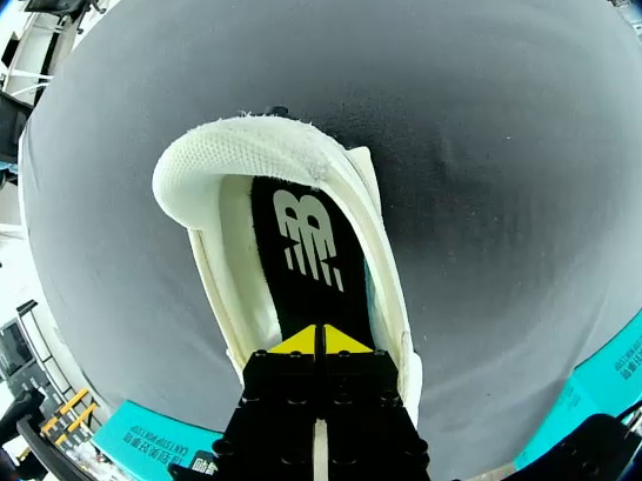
Q: What is the depth value of point (136, 272)?
A: approx. 20.4 cm
Q: Which sits further from the lens, point (193, 308) or point (428, 229)?
A: point (193, 308)
Q: In the actual world, point (428, 229) is how far from point (132, 360)?
A: approx. 39.8 cm
Q: depth from camera for point (165, 87)
A: approx. 15.7 cm
Q: Find the distance between point (132, 360) and the camera.
A: approx. 24.8 cm
Q: Camera distance of point (376, 99)?
A: approx. 14.4 cm
Q: what depth is point (195, 418) at
A: approx. 25.7 cm
Q: How far is it from point (165, 87) over to point (136, 272)?
A: approx. 18.2 cm
